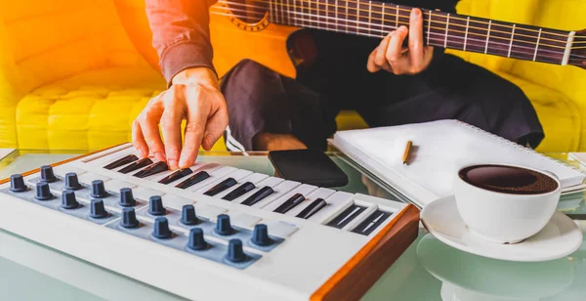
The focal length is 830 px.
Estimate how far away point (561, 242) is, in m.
0.778
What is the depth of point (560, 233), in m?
0.795
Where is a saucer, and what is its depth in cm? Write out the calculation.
Position in the image: (524, 251)
Edge pixels: (423, 224), (579, 245)
Size in pixels = √((579 - 423)² + (245 - 224)²) = 157 px
Real size ≈ 14.9 cm
Depth = focal length · real size / size in pixels = 830 · 14.9 / 157 = 78.8 cm
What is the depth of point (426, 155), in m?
1.000
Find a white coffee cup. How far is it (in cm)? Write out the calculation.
Position in the image: (504, 210)
Edge pixels: (457, 207), (554, 212)
Size in pixels = √((554 - 457)² + (212 - 207)²) = 97 px
Real size ≈ 8.8 cm
Depth = focal length · real size / size in pixels = 830 · 8.8 / 97 = 75.3 cm
